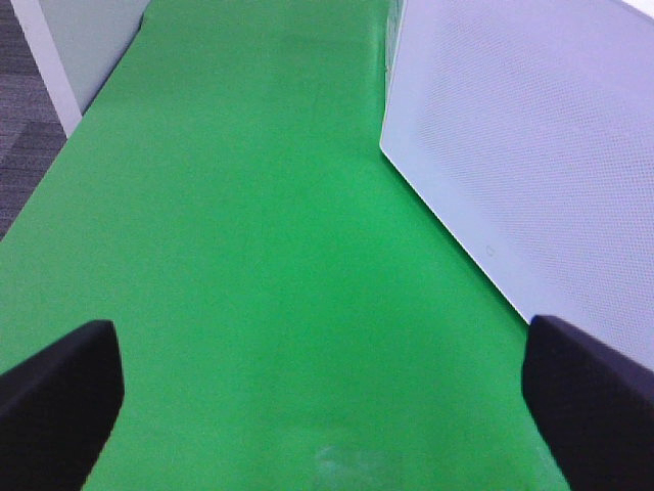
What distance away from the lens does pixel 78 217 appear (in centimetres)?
48.9

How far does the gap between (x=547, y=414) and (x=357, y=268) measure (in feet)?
1.142

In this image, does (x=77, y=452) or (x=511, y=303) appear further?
(x=511, y=303)

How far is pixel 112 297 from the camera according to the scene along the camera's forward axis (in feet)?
1.412

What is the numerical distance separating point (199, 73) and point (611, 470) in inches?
26.25

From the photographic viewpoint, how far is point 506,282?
435 millimetres

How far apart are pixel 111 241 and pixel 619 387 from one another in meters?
0.456

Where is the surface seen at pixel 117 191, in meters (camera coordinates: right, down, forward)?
(-0.211, -0.032, 0.515)

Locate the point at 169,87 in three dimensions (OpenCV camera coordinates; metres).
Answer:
(-0.199, -0.173, 0.647)

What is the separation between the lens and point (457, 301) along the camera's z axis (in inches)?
17.32

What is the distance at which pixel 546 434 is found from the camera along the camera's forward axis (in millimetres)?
111

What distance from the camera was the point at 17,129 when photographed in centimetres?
206.1

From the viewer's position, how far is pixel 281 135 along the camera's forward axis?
589mm

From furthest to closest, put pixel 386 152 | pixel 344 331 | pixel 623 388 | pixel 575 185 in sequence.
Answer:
pixel 386 152 → pixel 344 331 → pixel 575 185 → pixel 623 388

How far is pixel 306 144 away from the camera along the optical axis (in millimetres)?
579

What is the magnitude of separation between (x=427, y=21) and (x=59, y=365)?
410mm

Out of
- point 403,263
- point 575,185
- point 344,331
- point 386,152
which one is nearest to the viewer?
point 575,185

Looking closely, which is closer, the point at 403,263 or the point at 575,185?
the point at 575,185

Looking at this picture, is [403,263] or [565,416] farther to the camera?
[403,263]

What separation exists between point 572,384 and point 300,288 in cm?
35.0

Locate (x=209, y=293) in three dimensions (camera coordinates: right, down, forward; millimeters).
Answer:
(-99, 60, 436)

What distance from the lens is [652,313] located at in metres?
0.317

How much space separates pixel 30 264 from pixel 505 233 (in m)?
0.411
